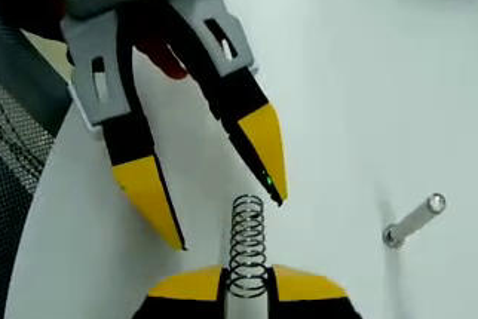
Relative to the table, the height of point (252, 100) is 7.4 cm.
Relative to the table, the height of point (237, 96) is 7.6 cm.
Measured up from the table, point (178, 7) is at 10.5 cm.
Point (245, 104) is 7.4 cm above the table.
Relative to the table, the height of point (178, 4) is 10.6 cm.
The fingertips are 5.3 cm off the table.
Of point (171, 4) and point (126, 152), point (171, 4) is higher.
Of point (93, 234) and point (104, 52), point (93, 234) is lower.
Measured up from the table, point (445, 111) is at 0.0 cm.
